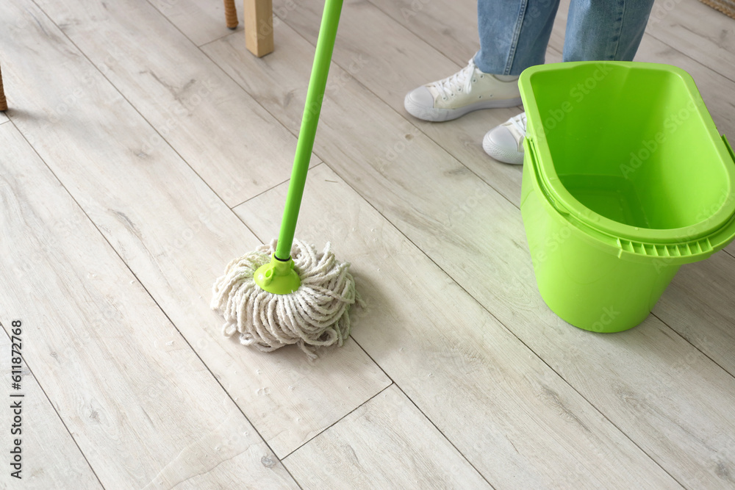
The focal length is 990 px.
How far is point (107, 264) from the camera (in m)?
1.782
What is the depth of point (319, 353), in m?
1.692
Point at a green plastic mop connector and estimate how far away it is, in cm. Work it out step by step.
Position in the image: (277, 276)
Edges: (255, 273), (300, 280)
Apparent size = √((300 - 255)² + (280 - 273)²) = 46 px
Physical size ≈ 7.7 cm
Depth = focal length · physical size / apparent size = 990 · 7.7 / 46 = 165.7 cm
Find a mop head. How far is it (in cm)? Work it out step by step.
Position in the image: (290, 309)
Edges: (211, 303), (361, 300)
Apparent size = √((361 - 211)² + (303 - 300)²) = 150 px
Physical size ≈ 25.5 cm
Depth = focal length · physical size / apparent size = 990 · 25.5 / 150 = 168.3 cm
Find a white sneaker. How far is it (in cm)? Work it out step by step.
Position in the image: (461, 95)
Edges: (403, 103), (517, 86)
Apparent size = √((517 - 403)² + (103 - 86)²) = 115 px
Physical size ≈ 24.4 cm
Depth = focal length · physical size / apparent size = 990 · 24.4 / 115 = 210.1 cm
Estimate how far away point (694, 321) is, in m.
1.780
